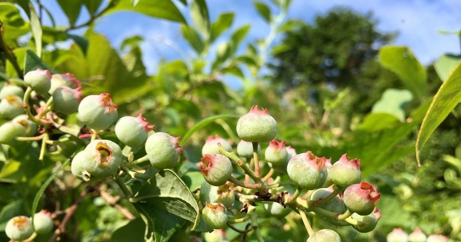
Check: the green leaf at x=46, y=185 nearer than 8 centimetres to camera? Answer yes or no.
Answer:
No.
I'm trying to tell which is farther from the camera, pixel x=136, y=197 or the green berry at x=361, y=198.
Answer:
Pixel x=136, y=197, it's more distant.
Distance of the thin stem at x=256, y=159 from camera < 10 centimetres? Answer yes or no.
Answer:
No.
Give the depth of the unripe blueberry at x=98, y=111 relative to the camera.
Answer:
Around 17.4 centimetres.
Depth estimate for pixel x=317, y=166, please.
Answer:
I'd say 15.9 centimetres.
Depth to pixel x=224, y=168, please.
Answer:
16.0 centimetres from the camera.
